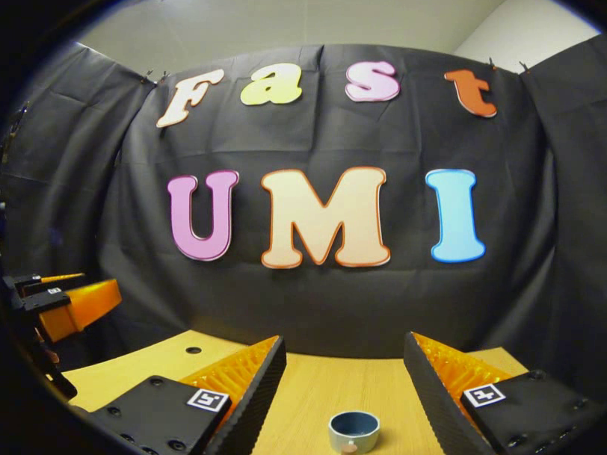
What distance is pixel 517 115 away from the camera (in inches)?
21.90

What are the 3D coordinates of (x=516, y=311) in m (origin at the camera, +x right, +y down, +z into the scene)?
(0.661, 0.310, 0.486)

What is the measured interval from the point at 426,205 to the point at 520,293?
46.5 centimetres

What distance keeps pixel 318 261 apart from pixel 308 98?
1.977 ft

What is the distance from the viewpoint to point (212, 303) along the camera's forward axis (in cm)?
69.6

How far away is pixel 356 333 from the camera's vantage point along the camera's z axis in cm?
60.9

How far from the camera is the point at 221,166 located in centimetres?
68.4

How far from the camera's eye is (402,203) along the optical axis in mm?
614

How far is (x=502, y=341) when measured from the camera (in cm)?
48.5

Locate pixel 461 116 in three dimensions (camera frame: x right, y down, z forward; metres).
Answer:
(0.526, -0.454, 0.614)

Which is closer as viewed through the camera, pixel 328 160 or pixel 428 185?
pixel 428 185

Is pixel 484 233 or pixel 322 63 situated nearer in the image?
pixel 484 233

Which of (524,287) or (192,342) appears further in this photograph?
(192,342)

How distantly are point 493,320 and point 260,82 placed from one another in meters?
1.205

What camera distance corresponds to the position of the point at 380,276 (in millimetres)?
600

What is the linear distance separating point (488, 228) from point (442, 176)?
0.729 ft

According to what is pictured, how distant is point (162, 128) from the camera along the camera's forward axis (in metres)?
0.726

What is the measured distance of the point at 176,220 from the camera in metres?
0.663

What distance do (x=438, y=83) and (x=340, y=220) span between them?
73.4 centimetres

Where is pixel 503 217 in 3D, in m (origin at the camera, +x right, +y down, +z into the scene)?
(0.585, -0.038, 0.527)

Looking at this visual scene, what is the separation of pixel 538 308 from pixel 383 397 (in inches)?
23.84
